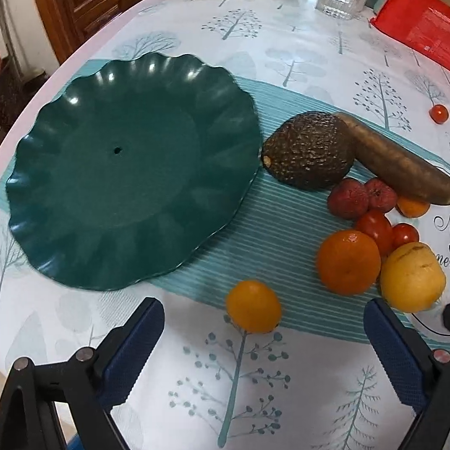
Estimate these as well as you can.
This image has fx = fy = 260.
> Does the small orange fruit at (252, 304) surpass 0.08 m in width?
No
> Can you tell how far the cherry tomato at (373, 223) is from the camera? Give it in metres.
Around 0.184 m.
